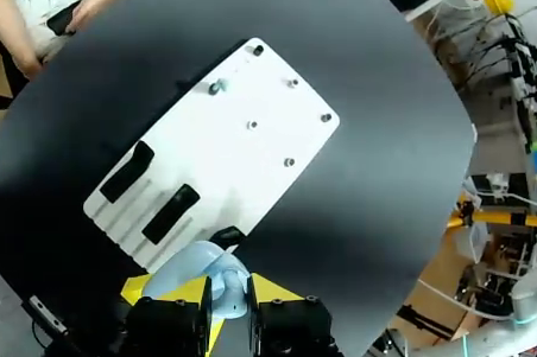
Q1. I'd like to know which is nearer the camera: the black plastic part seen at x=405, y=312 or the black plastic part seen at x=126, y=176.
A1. The black plastic part seen at x=126, y=176

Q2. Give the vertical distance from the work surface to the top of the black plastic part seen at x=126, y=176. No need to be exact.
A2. About 4 cm

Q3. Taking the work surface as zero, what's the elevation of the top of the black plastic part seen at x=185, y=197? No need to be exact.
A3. About 4 cm

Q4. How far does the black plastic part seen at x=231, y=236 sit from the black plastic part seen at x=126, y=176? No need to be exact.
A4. About 12 cm

